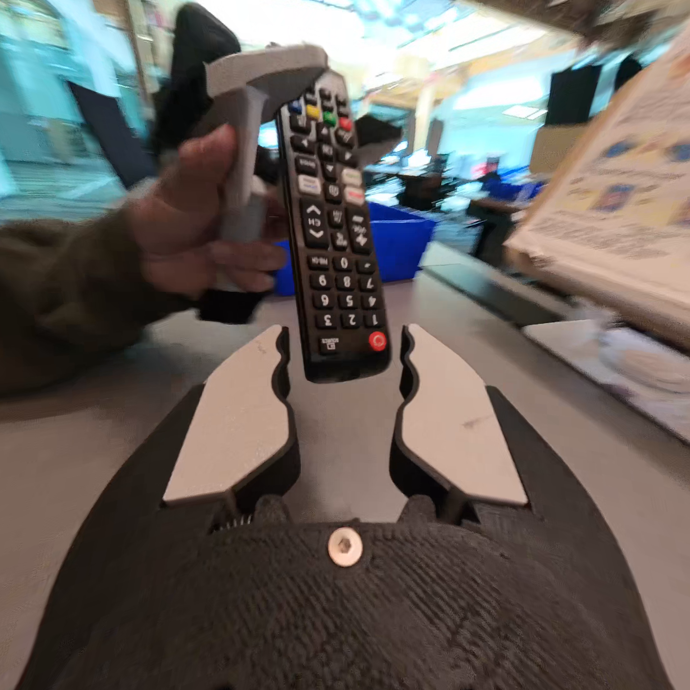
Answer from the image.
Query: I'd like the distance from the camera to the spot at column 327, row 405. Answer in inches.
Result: 9.9 in
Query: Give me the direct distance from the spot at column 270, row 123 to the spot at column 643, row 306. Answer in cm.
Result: 216.1 cm
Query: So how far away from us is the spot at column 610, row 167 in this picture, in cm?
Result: 29.0 cm
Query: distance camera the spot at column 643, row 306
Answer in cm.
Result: 23.6 cm
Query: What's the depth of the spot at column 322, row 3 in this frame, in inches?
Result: 176.6 in
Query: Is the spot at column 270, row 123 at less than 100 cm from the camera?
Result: no
